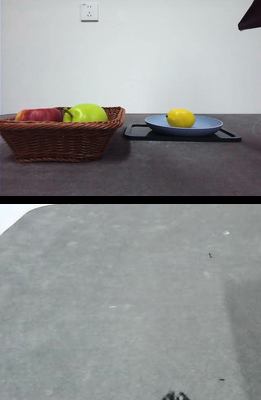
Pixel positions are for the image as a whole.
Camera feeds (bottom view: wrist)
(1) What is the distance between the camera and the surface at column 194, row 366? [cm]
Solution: ~31.0cm
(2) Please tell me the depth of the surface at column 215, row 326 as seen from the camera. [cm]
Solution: ~35.5cm
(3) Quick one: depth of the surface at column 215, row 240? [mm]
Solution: ~539mm
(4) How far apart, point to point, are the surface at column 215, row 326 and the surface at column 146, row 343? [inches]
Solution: ~2.8in
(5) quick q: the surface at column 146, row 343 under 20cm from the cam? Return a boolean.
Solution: false
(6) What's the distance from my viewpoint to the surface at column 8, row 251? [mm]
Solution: ~586mm
